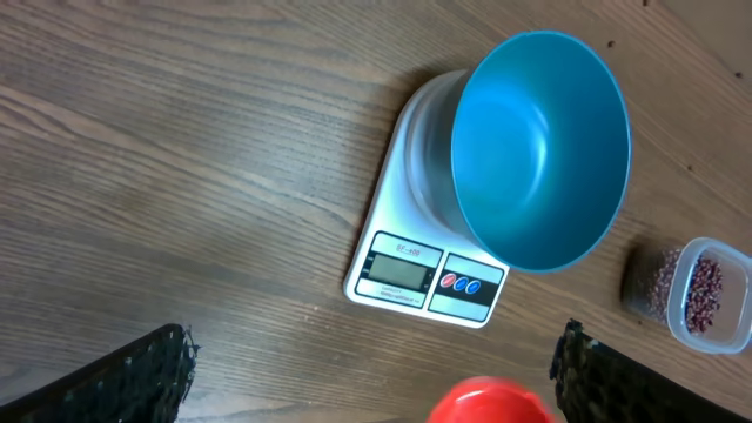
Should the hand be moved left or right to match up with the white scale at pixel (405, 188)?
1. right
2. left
1
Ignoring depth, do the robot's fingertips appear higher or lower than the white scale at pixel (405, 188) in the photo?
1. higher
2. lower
2
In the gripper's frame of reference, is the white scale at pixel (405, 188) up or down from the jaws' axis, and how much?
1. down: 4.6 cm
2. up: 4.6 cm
1
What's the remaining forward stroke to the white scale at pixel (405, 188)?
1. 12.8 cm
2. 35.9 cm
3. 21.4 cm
3
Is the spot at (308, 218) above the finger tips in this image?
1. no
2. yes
2
